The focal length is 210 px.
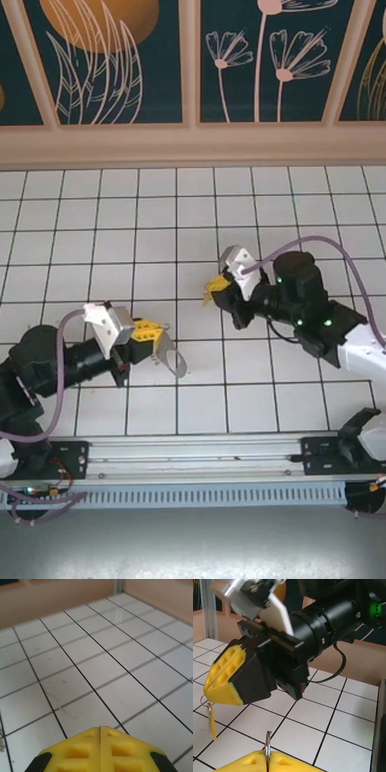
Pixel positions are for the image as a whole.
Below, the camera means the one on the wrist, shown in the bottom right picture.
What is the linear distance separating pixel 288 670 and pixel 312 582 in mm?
96

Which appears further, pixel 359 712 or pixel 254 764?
pixel 359 712

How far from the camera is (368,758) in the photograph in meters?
0.425

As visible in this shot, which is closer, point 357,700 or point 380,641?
point 357,700

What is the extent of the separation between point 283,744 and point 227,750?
0.114 m

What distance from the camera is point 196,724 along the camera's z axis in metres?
0.433

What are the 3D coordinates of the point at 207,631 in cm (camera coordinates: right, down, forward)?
(-37.3, -20.3, 90.9)

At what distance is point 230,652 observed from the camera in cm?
22.0

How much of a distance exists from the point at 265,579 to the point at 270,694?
0.378 feet

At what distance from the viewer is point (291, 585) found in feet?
2.380

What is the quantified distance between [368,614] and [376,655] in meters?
0.503

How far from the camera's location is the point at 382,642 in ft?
2.263

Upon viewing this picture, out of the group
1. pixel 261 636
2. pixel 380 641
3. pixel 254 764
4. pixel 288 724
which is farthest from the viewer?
pixel 380 641

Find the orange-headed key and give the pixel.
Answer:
(211, 721)

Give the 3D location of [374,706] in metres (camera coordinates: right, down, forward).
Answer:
(0.230, 0.086, 0.586)

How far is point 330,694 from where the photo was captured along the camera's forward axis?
608 millimetres

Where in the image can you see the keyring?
(267, 743)

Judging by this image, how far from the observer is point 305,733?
46.0 cm

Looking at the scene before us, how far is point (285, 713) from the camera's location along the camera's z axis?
0.511 meters
